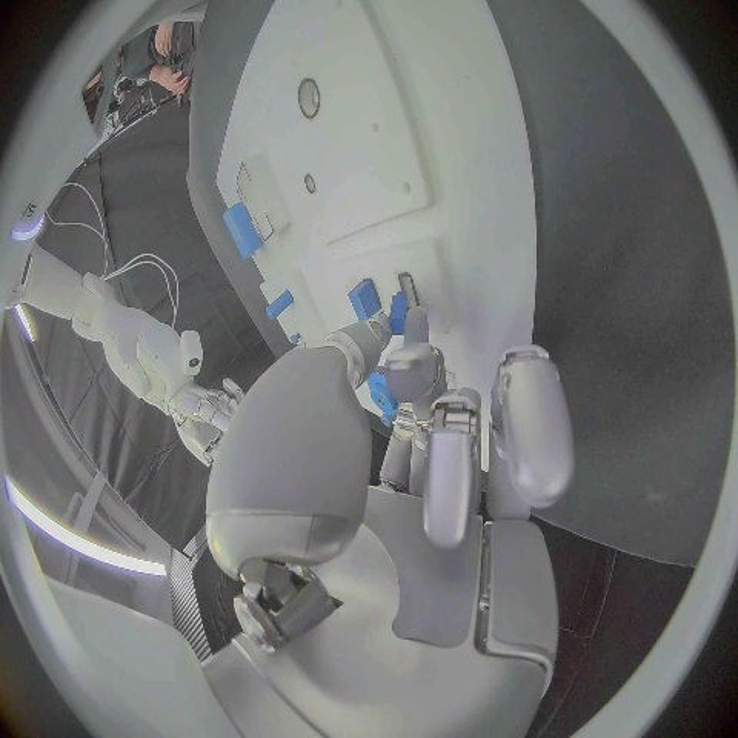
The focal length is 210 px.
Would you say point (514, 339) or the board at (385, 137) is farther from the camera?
point (514, 339)
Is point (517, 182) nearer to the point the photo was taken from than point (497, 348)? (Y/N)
Y
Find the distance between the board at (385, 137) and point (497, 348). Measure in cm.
about 11.8 centimeters
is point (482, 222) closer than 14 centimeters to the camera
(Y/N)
Y
